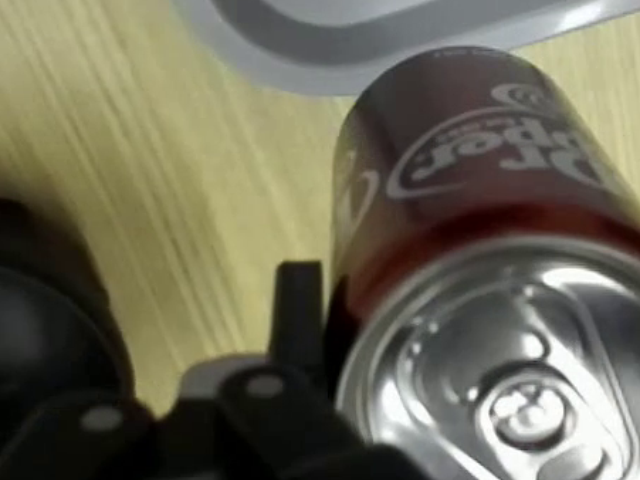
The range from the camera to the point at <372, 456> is 0.104 metres.
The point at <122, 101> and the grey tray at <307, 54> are 0.071 metres apart.
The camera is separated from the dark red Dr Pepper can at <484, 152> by 0.160 metres.
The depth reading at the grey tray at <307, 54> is 0.351 metres.
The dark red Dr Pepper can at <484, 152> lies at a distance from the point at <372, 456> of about 0.069 metres.
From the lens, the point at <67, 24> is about 0.356 metres away.
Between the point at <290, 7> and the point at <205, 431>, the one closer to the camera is the point at <205, 431>.
